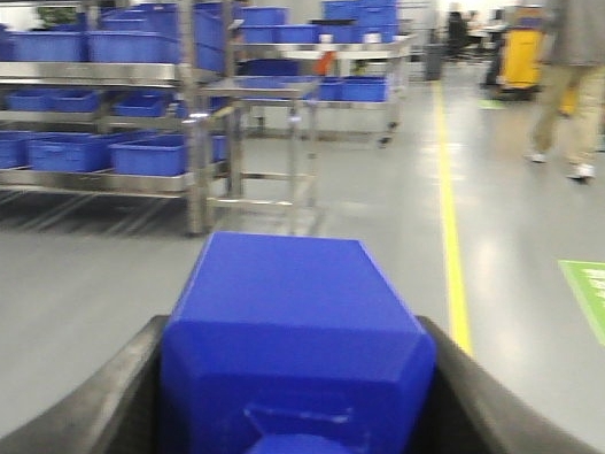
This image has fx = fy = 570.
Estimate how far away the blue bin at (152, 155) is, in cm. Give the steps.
True size ≈ 36.8 cm
Edge pixels: (111, 155), (185, 155)
Apparent size = 185 - 111 = 74 px
Distance = focal length * true size / apparent size = 570 * 36.8 / 74 = 283.5 cm
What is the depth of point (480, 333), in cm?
204.9
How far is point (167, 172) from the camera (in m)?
2.806
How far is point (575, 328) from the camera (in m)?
2.088
